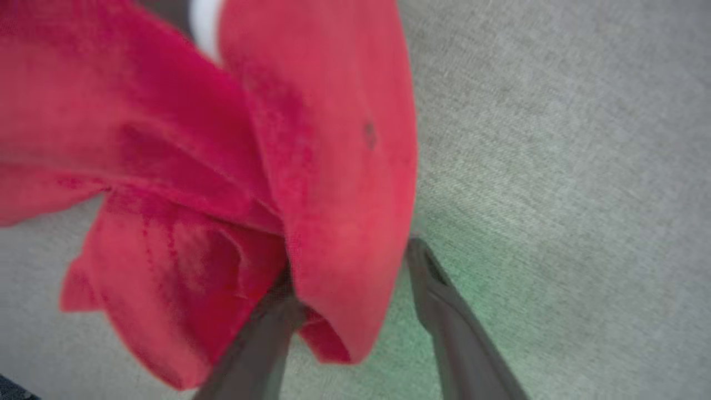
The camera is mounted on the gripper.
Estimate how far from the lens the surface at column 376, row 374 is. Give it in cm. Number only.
10.5
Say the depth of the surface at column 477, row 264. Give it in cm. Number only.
10.0
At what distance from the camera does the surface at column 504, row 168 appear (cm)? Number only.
9.7
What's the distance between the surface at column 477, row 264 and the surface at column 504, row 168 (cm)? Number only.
3.6
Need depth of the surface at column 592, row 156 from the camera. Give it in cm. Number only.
9.7
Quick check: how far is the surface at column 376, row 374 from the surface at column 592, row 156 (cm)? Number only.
11.4
